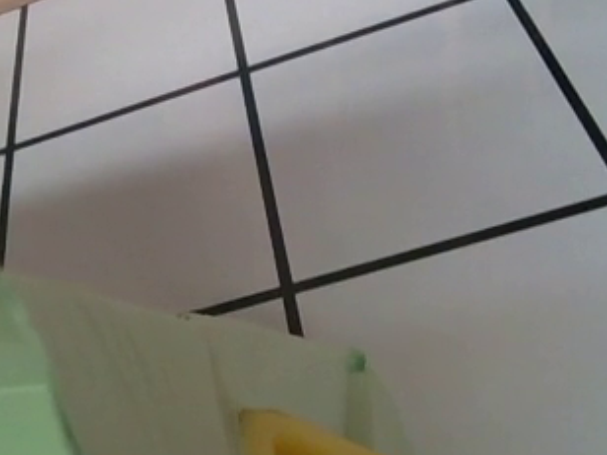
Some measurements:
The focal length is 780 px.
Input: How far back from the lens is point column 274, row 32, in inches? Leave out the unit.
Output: 11.9
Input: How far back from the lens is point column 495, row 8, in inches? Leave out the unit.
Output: 11.1
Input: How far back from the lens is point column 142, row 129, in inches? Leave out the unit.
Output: 11.4
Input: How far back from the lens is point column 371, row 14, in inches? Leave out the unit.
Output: 11.6
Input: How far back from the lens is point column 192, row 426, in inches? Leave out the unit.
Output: 2.9
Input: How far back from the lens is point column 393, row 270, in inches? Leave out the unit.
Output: 9.1
